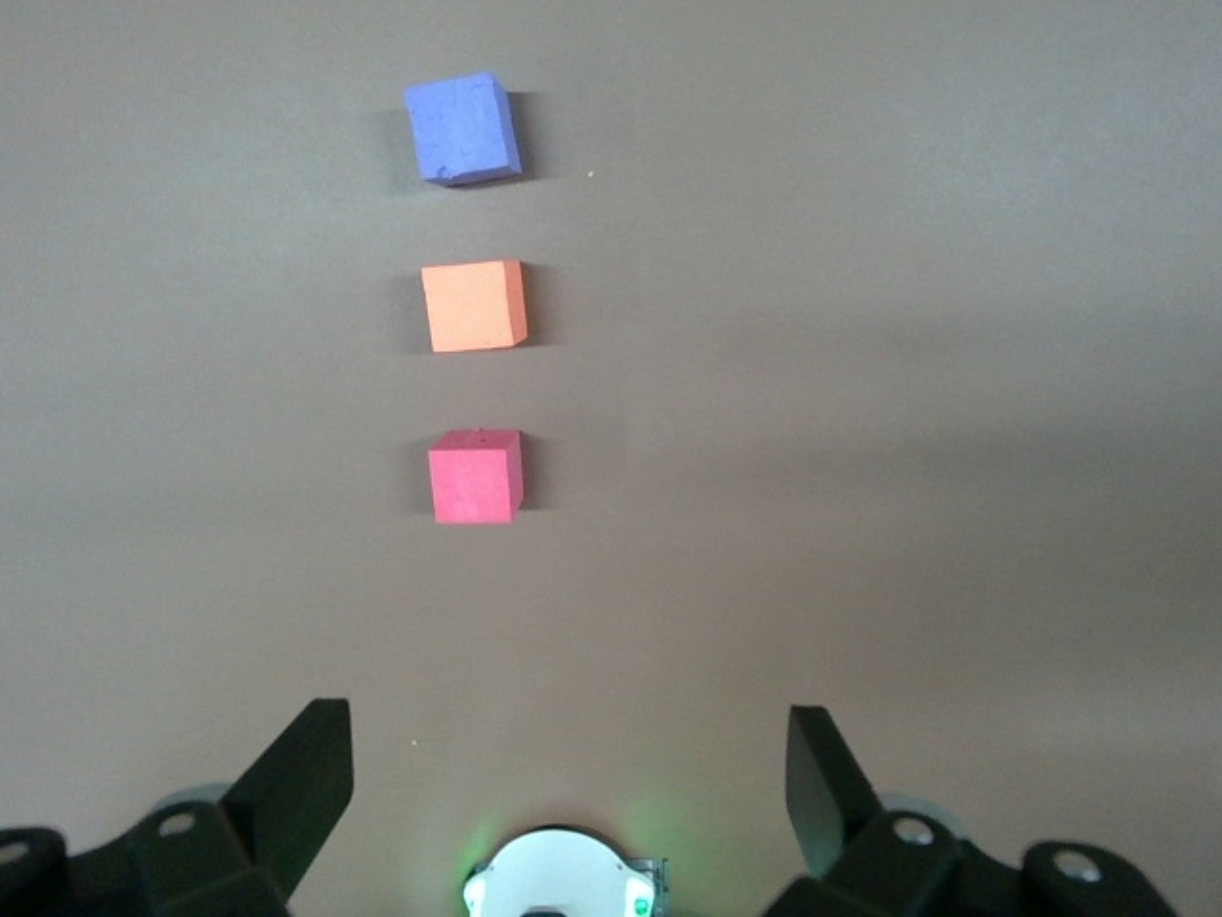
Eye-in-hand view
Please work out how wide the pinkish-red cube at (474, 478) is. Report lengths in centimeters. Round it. 8 cm.
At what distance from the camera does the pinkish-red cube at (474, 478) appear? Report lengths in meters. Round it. 0.56 m.
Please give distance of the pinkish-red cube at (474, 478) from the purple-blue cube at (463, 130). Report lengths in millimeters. 243 mm.
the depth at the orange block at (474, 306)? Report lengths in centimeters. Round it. 52 cm.
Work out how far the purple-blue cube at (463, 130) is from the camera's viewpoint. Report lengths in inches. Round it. 19 in.
